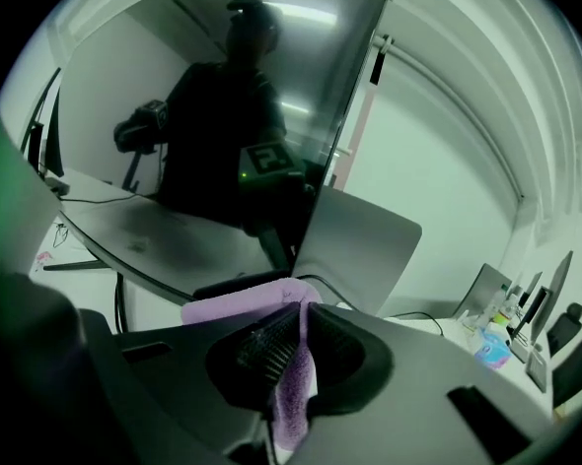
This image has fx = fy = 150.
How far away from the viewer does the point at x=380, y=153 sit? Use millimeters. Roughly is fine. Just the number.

446

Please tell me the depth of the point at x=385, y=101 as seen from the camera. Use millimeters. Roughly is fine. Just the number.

394

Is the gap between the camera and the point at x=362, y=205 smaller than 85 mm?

no

